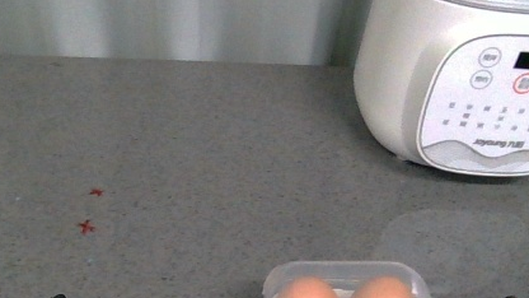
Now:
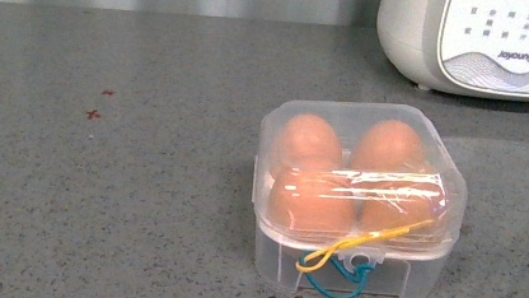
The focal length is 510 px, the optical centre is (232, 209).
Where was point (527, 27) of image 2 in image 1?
[500, 118]
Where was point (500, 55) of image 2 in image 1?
[475, 142]
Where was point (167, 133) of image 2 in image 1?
[163, 248]
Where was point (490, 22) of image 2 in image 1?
[466, 114]
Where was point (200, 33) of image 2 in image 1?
[176, 88]
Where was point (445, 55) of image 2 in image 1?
[424, 142]
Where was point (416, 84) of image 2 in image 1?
[394, 155]
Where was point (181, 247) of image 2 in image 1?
out of view
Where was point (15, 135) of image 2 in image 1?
[14, 265]
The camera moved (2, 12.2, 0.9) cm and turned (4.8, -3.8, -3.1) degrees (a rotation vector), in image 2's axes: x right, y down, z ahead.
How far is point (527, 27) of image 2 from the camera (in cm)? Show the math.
In image 1: (500, 118)
Lens distortion: small
Without the rotation = (500, 118) rotated by (-4.8, 3.8, 3.1) degrees = (545, 175)
Disparity in y = 175 - 27 = 148 px
Pixels from centre = 175 - 209 = -34 px
Depth = (focal length × move down - pixels from centre × move ahead) / disparity = (510 × 12.2 - (-34) × 0.9) / 148 = (6222 - (-30.6)) / 148 = 6252.6 / 148 = 42.2 cm
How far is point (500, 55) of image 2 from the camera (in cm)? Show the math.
In image 1: (475, 142)
Lens distortion: small
Without the rotation = (475, 142) rotated by (-4.8, 3.8, 3.1) degrees = (518, 198)
Disparity in y = 198 - 55 = 143 px
Pixels from centre = 198 - 209 = -11 px
Depth = (focal length × move down - pixels from centre × move ahead) / disparity = (510 × 12.2 - (-11) × 0.9) / 143 = (6222 - (-9.9)) / 143 = 6231.9 / 143 = 43.6 cm
